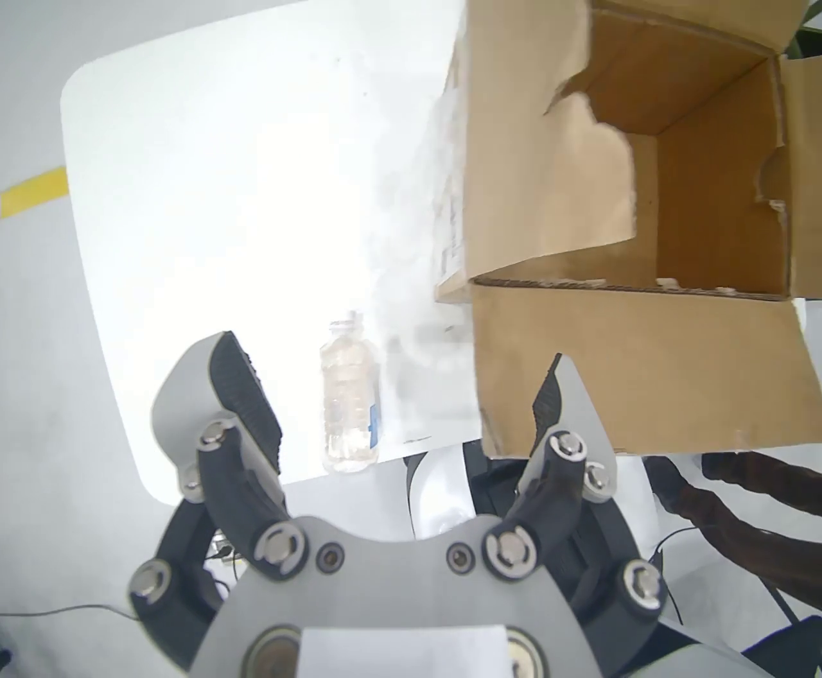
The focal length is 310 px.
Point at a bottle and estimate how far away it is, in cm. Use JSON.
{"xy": [349, 366], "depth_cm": 34.5}
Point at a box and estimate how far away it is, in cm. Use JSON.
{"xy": [672, 113], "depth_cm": 32.4}
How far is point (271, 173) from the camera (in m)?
0.367
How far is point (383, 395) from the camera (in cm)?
38.9
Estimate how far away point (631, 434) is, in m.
0.197
